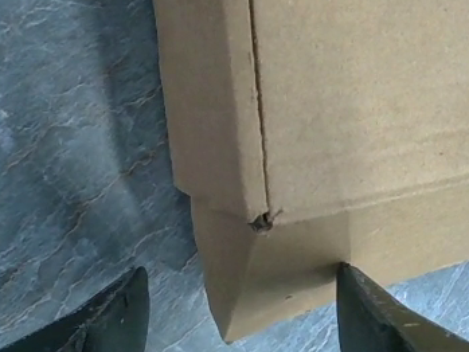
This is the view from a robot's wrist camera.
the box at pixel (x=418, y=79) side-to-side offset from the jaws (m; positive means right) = 0.043
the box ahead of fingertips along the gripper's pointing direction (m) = 0.024
